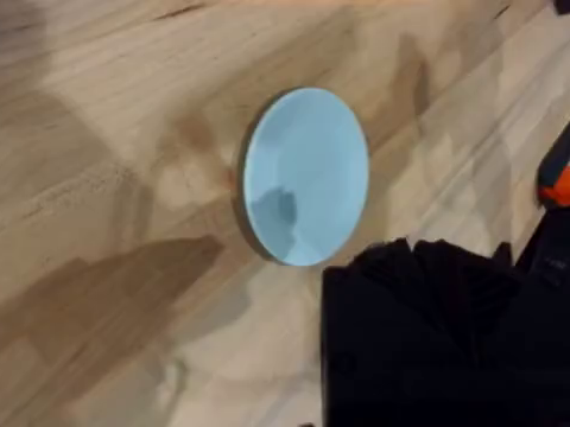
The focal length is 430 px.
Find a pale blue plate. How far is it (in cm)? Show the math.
Pixel: (306, 160)
Edges: (306, 88), (306, 265)
Span in the image = 265 - 88 = 177 px
Real span ~ 11.2 cm
Depth = focal length * real span / span in the image = 430 * 11.2 / 177 = 27.2 cm
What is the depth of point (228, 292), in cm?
25.0
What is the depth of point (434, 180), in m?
0.416
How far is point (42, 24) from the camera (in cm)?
16.9
